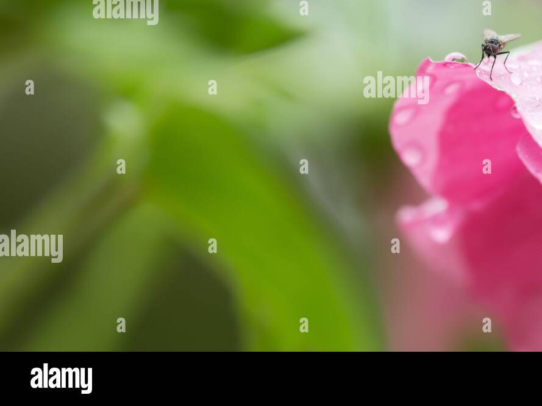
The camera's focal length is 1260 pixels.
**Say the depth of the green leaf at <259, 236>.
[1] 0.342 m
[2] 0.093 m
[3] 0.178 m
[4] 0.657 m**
3

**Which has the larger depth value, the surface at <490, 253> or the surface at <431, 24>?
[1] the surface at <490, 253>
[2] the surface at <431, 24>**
2

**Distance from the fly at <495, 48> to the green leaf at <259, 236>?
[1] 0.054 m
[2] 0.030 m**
1

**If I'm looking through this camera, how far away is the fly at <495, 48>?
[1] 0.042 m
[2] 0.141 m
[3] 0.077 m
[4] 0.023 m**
2

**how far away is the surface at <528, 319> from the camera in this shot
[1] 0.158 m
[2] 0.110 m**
1

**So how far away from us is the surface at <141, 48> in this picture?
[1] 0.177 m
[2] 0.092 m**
1

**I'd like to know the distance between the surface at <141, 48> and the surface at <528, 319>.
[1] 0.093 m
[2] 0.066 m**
2

